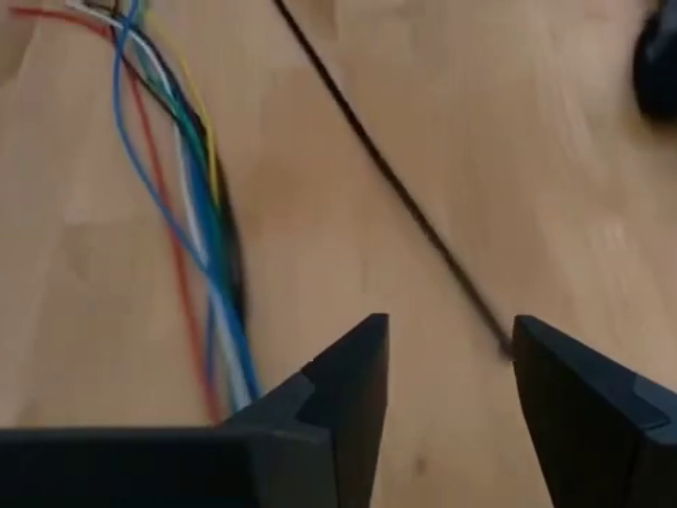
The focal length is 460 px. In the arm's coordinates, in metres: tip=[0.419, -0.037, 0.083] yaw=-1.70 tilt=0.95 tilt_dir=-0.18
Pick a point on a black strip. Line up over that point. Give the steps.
Black strip: pixel (480, 304)
Going straight down, the gripper lands at: (417, 419)
Gap right in the picture ≈ 0.027 m
Gap up in the picture ≈ 0.048 m
Picture right, in the arm's axes = (cos(yaw), sin(yaw)) = (cos(-1.70), sin(-1.70)) = (-0.129, -0.992)
Picture up, in the arm's axes = (-sin(yaw), cos(yaw)) = (0.992, -0.129)
Move = gap right · picture right + gap up · picture up = 0.027 · (-0.129, -0.992) + 0.048 · (0.992, -0.129) = (0.044, -0.033) m
Goal = tip + move = (0.419, -0.037) + (0.044, -0.033) = (0.463, -0.070) m
Length of the move = √(0.044² + (-0.033)²) = 0.055 m
Lined up to begin with (within 0.02 m)? 0.055 ≥ 0.02, so no
